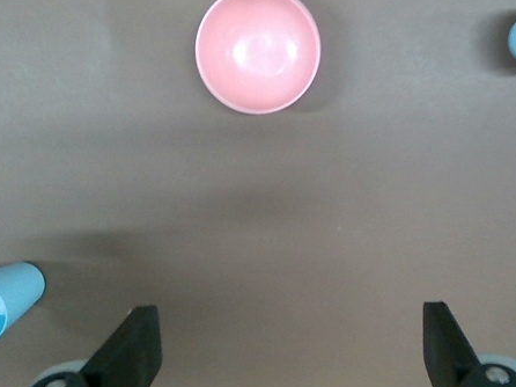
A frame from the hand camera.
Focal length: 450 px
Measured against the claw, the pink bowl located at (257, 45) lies left.
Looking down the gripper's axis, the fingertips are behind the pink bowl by 0.365 meters.
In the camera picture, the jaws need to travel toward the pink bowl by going up.
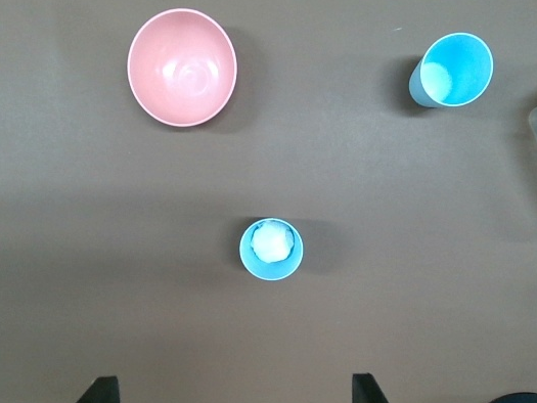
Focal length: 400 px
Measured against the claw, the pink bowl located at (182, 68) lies left.
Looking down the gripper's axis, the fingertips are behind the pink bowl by 0.373 meters.
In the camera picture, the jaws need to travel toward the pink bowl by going up.
